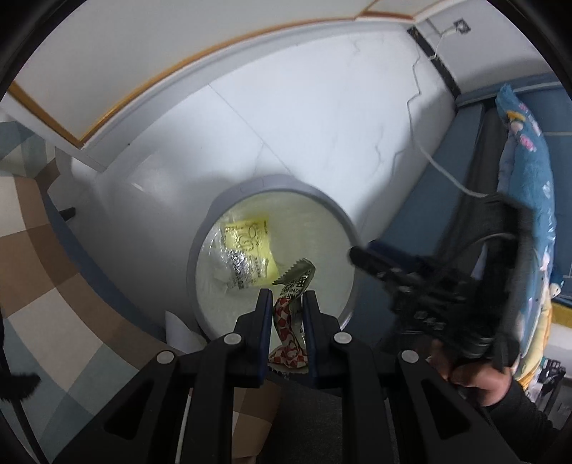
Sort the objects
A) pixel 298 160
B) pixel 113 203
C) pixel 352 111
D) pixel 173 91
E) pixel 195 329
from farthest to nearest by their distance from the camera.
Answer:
pixel 352 111
pixel 298 160
pixel 195 329
pixel 113 203
pixel 173 91

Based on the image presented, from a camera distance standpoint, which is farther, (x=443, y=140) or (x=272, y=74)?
(x=443, y=140)

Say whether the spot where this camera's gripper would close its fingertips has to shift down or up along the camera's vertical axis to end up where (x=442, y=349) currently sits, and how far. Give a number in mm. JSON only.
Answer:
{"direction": "down", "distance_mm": 60}

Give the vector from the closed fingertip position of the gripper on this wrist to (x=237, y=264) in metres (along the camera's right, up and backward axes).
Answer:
(-0.088, -0.004, -0.271)

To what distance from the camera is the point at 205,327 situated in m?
0.19

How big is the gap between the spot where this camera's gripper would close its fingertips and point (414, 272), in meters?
0.14

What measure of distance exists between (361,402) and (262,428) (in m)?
0.13

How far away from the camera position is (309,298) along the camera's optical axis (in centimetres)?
10.6

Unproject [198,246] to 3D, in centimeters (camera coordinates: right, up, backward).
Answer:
(-8.1, -0.3, -19.5)

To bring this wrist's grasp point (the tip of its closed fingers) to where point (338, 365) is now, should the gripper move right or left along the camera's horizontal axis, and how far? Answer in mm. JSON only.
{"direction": "right", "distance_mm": 19}

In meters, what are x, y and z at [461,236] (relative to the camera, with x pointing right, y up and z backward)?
(0.372, 0.015, -0.356)

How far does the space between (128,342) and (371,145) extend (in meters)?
0.68

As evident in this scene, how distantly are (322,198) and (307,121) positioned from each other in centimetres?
34.4

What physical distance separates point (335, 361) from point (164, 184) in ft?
1.39

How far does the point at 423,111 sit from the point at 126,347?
111.5 centimetres

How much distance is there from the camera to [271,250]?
416 mm

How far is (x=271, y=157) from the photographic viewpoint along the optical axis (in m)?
0.45

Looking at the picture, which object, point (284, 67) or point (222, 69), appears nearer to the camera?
point (222, 69)

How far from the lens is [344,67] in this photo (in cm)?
51.2

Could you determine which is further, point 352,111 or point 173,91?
point 352,111

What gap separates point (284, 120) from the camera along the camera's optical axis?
17.94 inches

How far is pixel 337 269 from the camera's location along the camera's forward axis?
293mm

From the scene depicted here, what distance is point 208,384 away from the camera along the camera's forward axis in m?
0.06

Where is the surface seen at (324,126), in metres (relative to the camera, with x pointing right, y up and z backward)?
(0.100, 0.297, -0.496)

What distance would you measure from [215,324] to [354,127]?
584 millimetres

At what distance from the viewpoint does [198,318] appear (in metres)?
0.19

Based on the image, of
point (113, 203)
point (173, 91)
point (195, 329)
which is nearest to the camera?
point (173, 91)
